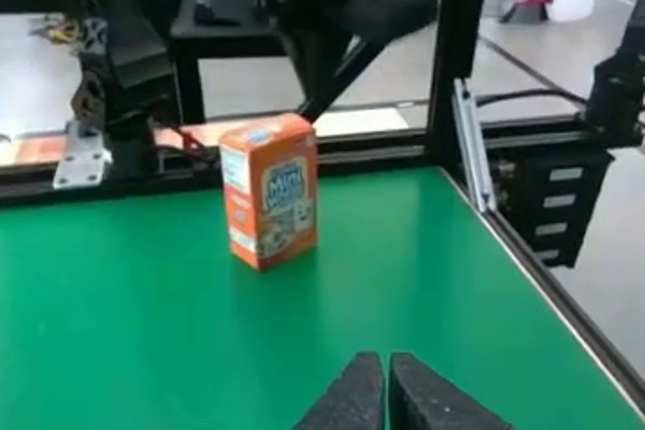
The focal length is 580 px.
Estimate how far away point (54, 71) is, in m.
3.321
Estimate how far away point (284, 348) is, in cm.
46.2
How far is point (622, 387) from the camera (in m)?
0.434
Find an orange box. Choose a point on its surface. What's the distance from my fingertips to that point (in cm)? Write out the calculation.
Where the fingertips would meet: at (386, 377), depth ≈ 11.0 cm
Orange box: at (268, 153), depth ≈ 47.9 cm
Ahead = object depth - fingertip depth = 47.9 - 11.0 = 36.9 cm
Right of the fingertips ≈ -6.2 cm
Down from the fingertips ≈ -11.9 cm
Total distance = √(ahead² + right² + down²) = √(36.9² + (-6.2)² + (-11.9)²) = 39.3 cm
